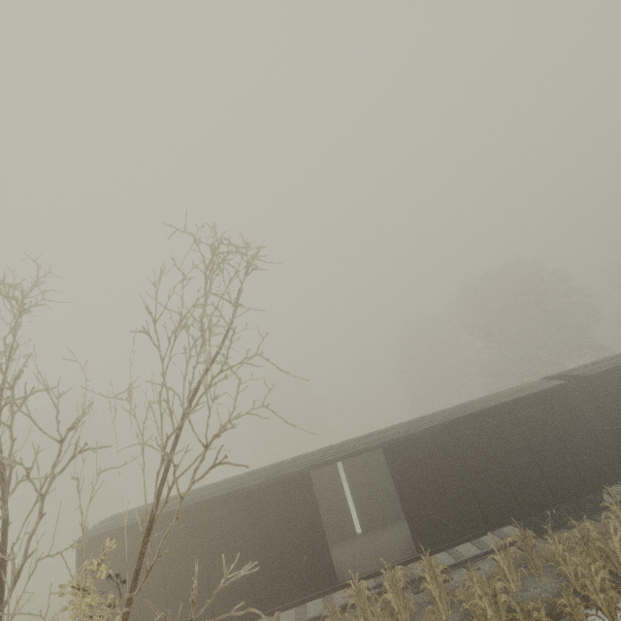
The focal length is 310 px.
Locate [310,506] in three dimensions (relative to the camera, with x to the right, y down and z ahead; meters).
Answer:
(-0.02, 6.73, 10.63)

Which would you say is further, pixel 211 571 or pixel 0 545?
pixel 211 571

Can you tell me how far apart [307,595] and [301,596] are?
0.19m

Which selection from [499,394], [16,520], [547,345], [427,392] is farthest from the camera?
[427,392]

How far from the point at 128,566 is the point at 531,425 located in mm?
14811

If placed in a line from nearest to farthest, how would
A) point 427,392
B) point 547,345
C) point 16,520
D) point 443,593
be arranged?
point 443,593 → point 16,520 → point 547,345 → point 427,392

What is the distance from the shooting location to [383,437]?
11.8 meters

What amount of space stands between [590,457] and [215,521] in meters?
13.6

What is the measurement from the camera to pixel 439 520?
10.6 meters

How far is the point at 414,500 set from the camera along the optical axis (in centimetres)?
1077

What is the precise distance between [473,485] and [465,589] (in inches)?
117

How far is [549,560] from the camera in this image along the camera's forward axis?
398 inches

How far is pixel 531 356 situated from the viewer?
1296 inches

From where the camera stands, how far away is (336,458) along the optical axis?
36.2 feet

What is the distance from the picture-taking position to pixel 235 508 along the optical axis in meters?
10.6

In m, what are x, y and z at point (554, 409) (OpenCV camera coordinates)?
(9.38, 3.82, 11.94)

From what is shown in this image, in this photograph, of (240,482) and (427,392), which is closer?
(240,482)

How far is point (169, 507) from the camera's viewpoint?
10.7 meters

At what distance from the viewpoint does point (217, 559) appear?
33.1ft

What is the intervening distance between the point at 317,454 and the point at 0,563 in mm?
9224

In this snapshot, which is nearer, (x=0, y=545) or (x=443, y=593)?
(x=0, y=545)

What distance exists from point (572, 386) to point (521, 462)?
14.9ft
